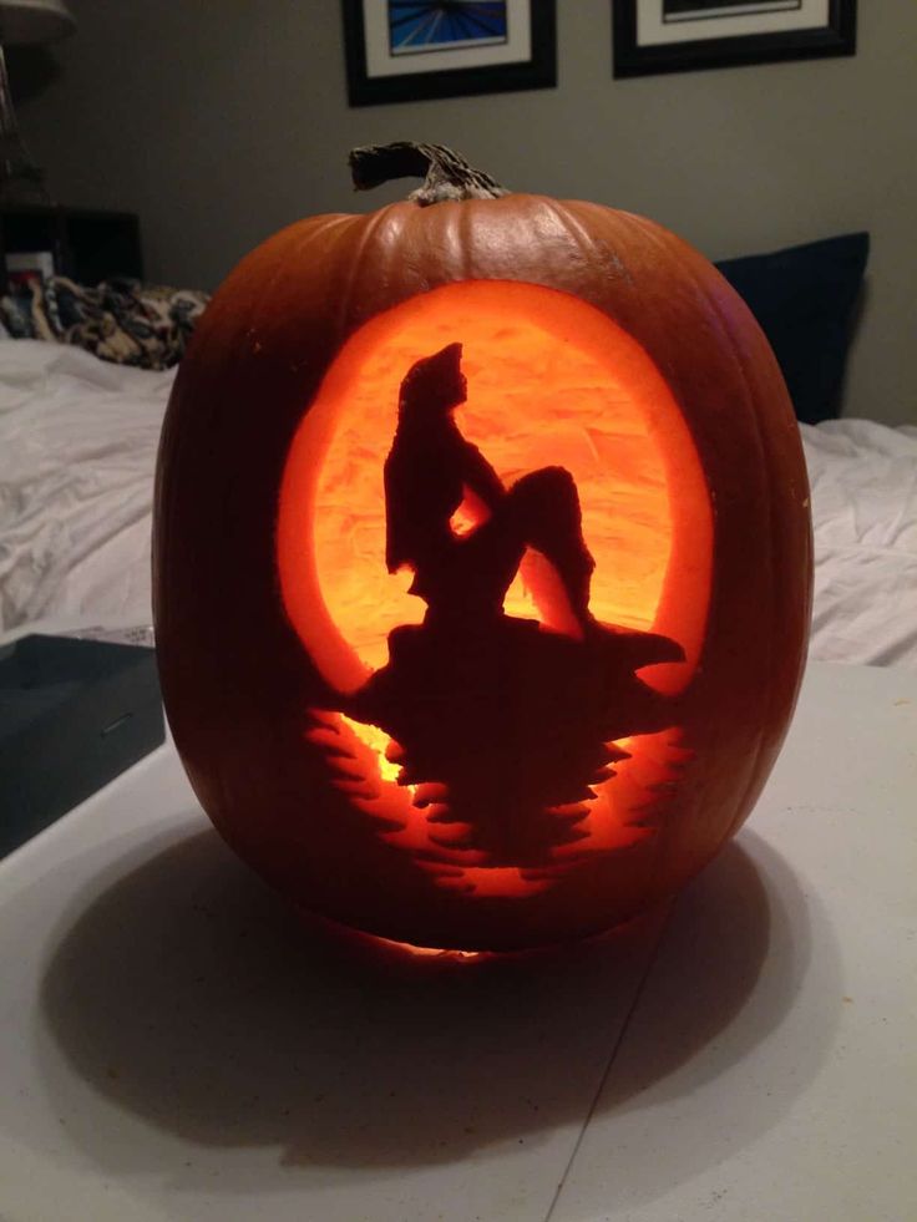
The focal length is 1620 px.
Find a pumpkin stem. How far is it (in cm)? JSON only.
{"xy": [425, 167], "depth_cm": 75.0}
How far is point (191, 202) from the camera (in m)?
2.790
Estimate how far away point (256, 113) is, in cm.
266.6
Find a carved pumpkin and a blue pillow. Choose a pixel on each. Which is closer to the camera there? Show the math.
Carved pumpkin: at (479, 562), depth ≈ 64.5 cm
Blue pillow: at (806, 313), depth ≈ 220.2 cm
Depths: 64.5 < 220.2
Closer: carved pumpkin
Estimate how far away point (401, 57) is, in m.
2.497
